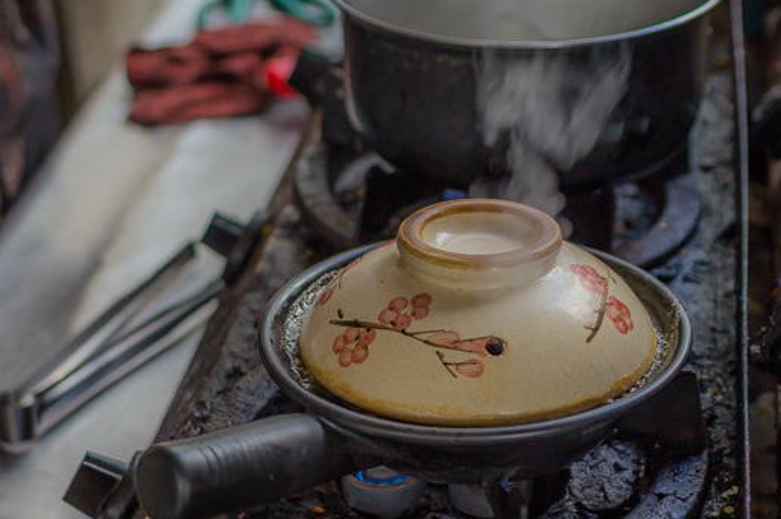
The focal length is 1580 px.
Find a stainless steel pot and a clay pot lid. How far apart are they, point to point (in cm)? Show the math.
Stainless steel pot: pixel (382, 439), depth ≈ 68.3 cm
Clay pot lid: pixel (476, 323), depth ≈ 70.5 cm
Gap in the image plane ≈ 6.3 cm
Depth gap = 70.5 - 68.3 = 2.2 cm
Total distance = sqrt(gap in the image plane^2 + depth gap^2) = sqrt(6.3^2 + 2.2^2) = 6.7 cm
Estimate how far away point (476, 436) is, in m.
0.672
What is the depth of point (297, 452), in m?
0.679
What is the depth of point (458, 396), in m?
0.685
